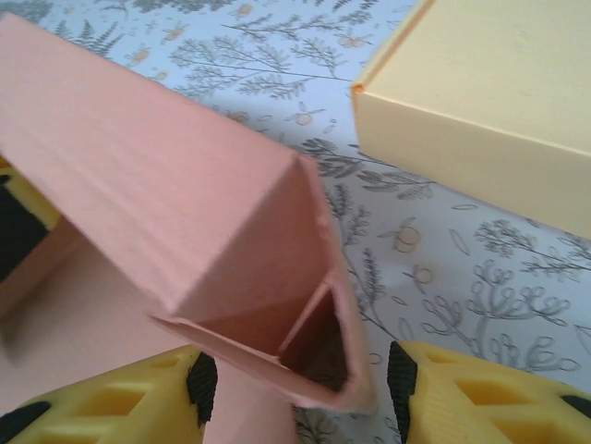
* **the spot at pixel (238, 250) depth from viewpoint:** 73 mm
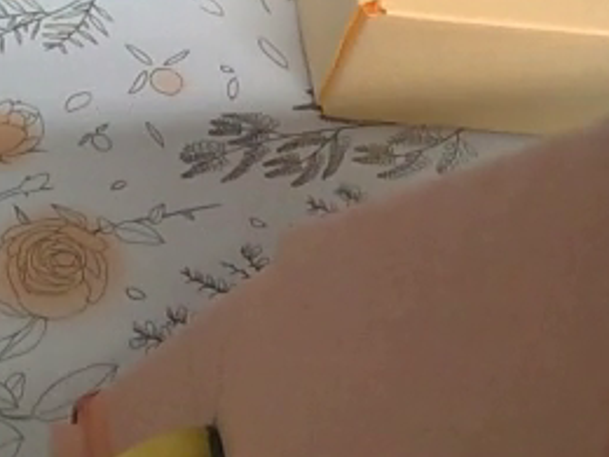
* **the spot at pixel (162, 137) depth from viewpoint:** 237 mm
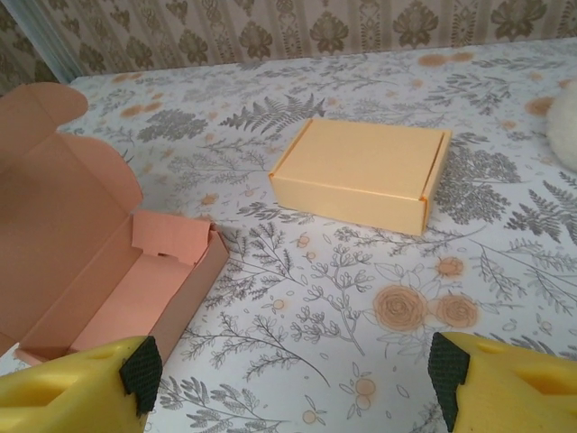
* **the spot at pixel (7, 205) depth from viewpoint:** 257 mm
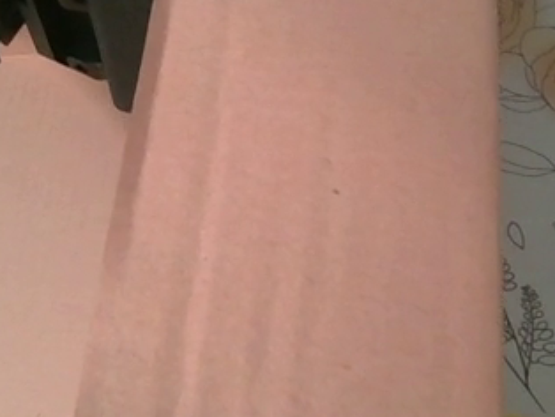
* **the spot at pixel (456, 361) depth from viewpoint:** 68 mm
